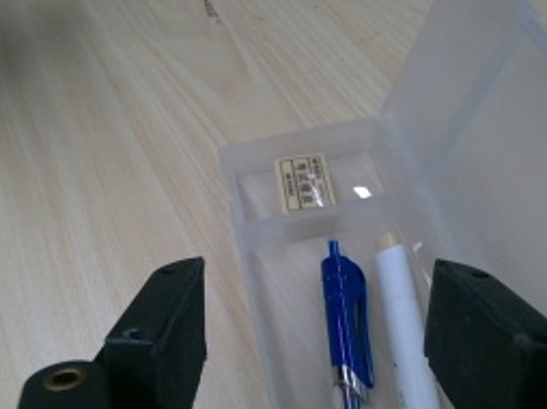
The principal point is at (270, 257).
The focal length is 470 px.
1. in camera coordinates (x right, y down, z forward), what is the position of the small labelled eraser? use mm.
(14, -32, 198)
